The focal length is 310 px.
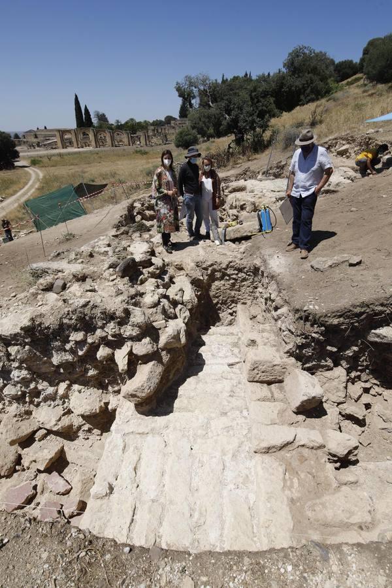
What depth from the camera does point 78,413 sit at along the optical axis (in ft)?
13.1

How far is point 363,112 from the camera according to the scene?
1352cm

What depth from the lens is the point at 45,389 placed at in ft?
13.7

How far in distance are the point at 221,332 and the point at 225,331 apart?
7 centimetres

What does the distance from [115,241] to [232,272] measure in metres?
2.48

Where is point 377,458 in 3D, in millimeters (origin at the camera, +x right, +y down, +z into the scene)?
(1990, 1797, 3402)

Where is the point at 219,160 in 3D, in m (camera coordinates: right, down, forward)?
(1.30, -7.27, 16.92)

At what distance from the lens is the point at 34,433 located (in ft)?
13.9

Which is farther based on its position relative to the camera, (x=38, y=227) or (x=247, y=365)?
(x=38, y=227)

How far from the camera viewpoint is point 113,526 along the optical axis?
115 inches

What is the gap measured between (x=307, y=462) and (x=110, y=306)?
276 cm

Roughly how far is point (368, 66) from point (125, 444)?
34289mm

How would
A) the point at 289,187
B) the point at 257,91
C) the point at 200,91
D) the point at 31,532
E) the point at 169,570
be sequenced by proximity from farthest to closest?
the point at 200,91 > the point at 257,91 > the point at 289,187 > the point at 31,532 > the point at 169,570

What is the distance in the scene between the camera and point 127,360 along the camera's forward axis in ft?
12.4

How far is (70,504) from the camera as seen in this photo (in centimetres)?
351

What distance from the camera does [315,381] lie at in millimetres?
3514

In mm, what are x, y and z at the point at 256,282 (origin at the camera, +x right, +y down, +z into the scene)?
(1046, -198, 5387)

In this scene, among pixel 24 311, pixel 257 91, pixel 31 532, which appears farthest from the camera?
pixel 257 91

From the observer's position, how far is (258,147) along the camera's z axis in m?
16.7

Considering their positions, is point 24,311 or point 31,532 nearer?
point 31,532

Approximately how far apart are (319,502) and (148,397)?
6.56 feet

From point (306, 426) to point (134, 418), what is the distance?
6.40 ft

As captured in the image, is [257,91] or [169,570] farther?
[257,91]
